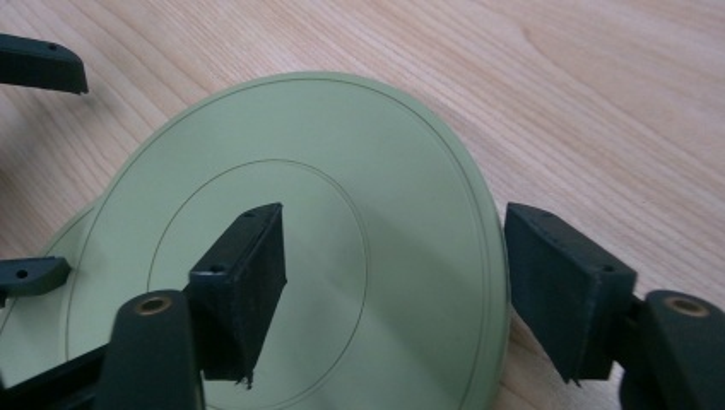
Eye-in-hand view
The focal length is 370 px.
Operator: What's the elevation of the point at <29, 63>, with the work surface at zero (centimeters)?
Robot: It's 3.2 cm up.
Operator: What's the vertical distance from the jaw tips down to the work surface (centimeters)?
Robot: The tips are 2.3 cm up.
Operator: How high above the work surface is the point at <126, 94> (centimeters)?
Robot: It's 0.0 cm up.
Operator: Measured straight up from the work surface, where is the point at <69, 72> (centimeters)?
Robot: Its height is 2.2 cm.
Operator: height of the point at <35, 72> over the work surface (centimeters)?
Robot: Its height is 2.7 cm.
